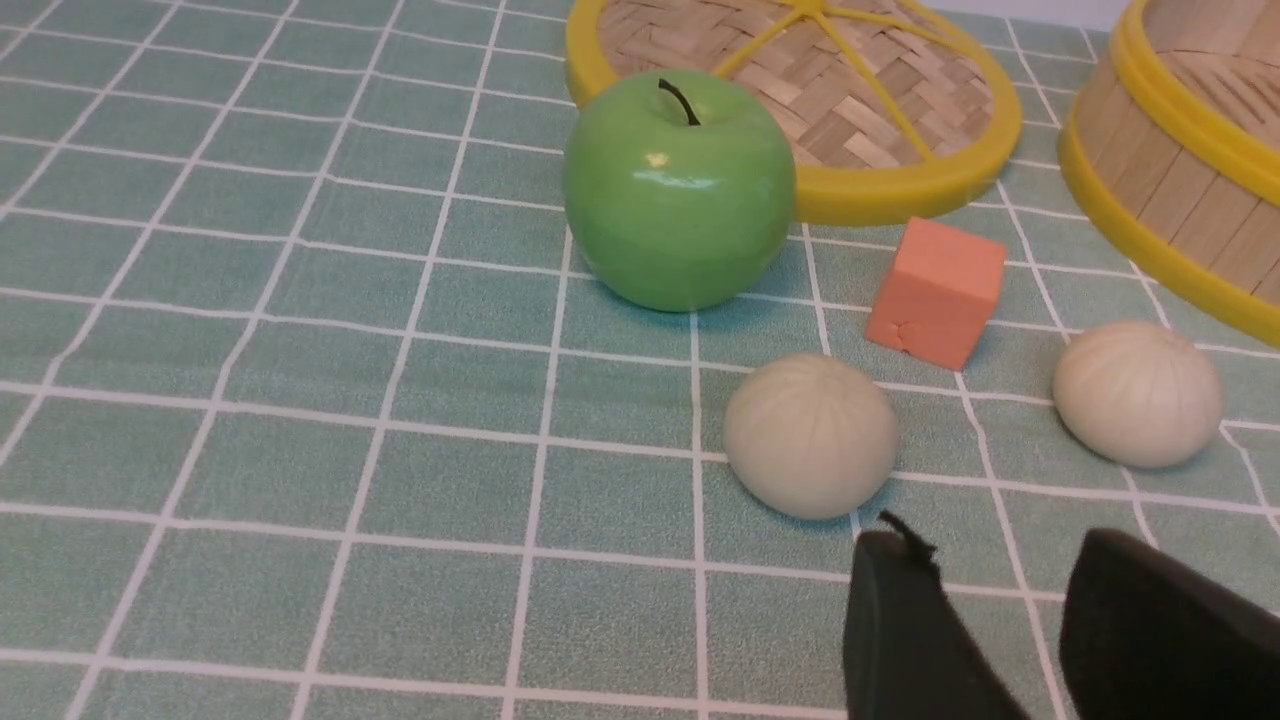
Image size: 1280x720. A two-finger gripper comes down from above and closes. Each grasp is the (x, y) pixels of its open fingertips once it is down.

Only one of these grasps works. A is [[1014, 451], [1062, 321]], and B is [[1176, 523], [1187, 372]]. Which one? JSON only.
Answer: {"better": "B", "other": "slips"}

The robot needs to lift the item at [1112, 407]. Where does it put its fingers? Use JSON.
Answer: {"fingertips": [[1033, 334], [1217, 501]]}

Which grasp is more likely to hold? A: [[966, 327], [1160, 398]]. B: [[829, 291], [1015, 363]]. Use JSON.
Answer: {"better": "B", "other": "finger_hits_object"}

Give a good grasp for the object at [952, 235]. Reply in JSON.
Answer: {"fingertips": [[847, 285], [1002, 339]]}

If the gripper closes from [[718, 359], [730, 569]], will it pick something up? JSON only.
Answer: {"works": false, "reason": "slips"}

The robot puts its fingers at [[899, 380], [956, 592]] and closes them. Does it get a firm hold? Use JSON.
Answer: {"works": false, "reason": "misses"}

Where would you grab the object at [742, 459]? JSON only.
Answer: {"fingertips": [[688, 410], [913, 511]]}

